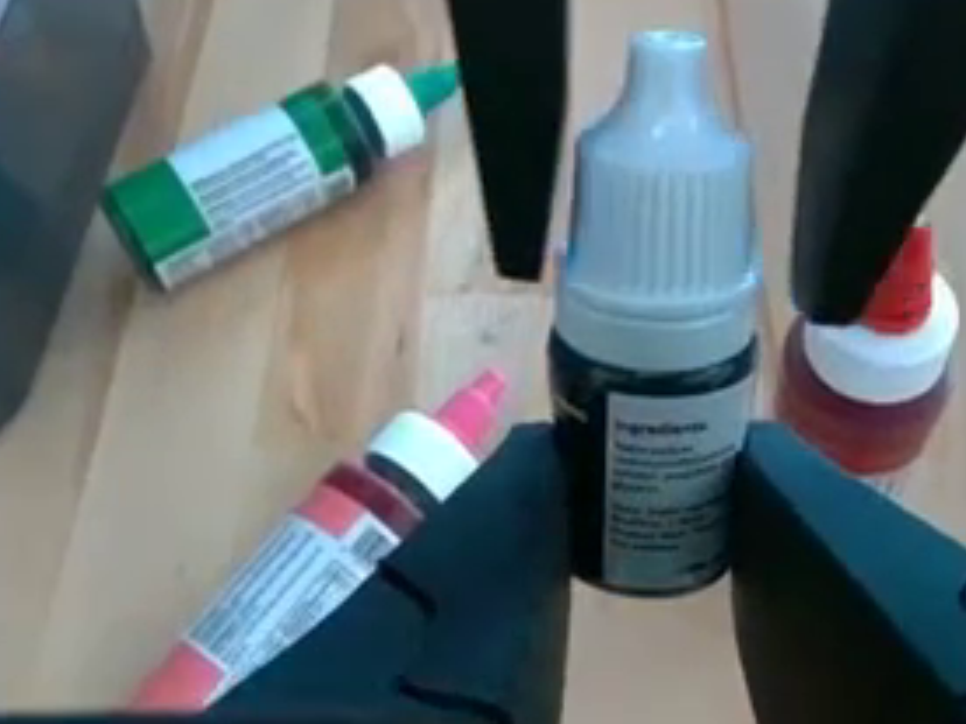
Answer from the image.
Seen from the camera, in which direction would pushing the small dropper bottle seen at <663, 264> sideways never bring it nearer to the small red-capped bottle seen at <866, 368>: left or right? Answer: left
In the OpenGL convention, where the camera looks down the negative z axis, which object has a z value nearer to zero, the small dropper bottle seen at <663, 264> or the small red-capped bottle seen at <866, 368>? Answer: the small dropper bottle
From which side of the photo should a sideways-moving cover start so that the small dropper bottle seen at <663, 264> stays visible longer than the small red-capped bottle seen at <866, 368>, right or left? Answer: right
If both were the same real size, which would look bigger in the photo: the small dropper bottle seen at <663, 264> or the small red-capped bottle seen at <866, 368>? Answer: the small dropper bottle
